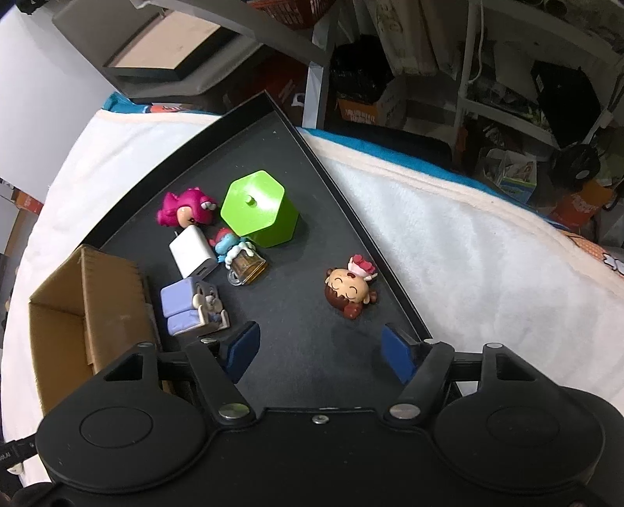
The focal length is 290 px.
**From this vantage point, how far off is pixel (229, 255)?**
Depth: 9.9 inches.

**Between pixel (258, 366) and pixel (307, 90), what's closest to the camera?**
Looks like pixel (258, 366).

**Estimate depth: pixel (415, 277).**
Somewhere near 8.8 inches.

